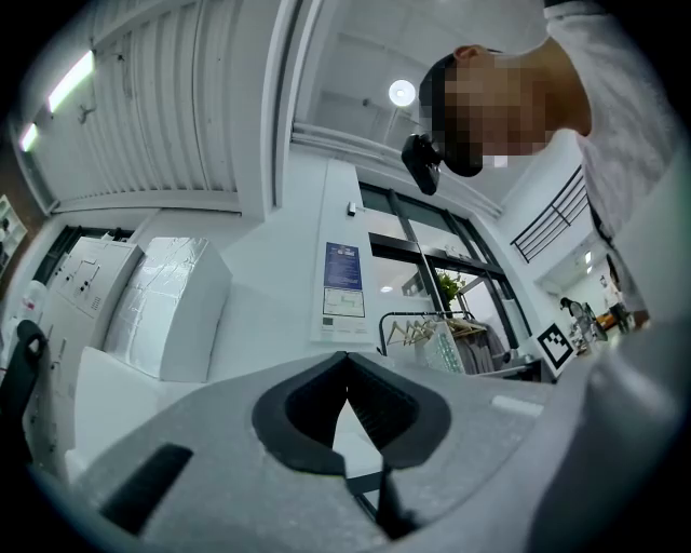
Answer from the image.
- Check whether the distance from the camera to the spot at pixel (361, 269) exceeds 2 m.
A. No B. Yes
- A
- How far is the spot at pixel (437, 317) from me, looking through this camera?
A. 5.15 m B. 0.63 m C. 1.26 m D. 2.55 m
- C
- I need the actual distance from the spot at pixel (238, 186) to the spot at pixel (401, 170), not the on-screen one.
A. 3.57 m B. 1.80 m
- A
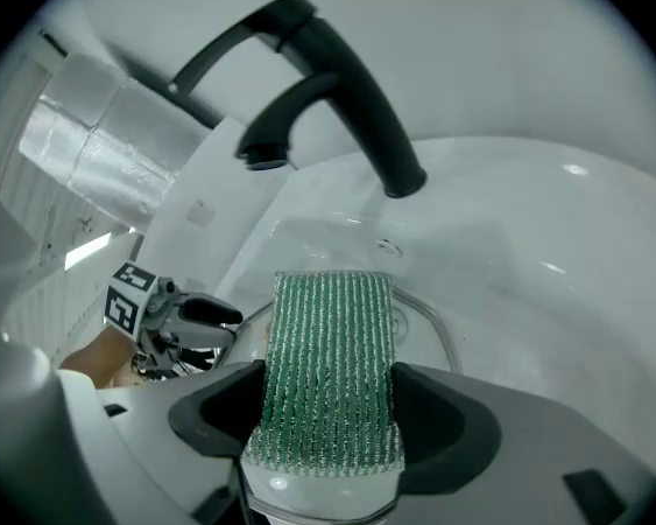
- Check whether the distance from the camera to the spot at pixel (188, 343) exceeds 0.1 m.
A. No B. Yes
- B
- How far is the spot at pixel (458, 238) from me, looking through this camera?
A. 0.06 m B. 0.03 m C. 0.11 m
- C
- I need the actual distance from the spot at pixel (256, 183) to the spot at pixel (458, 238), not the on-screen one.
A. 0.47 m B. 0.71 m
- A
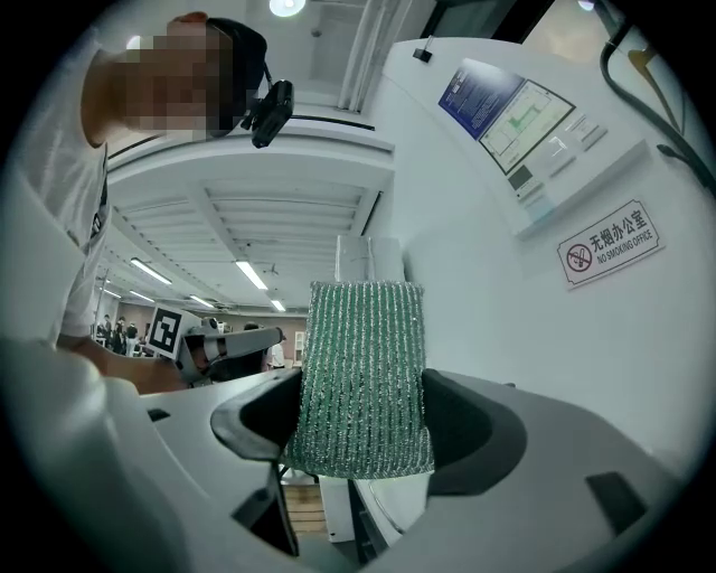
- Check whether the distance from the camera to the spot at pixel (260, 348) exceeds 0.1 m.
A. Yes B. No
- A
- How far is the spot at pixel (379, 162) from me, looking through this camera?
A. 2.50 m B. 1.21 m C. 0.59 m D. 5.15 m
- B
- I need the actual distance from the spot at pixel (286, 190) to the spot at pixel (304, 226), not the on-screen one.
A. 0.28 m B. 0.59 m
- B
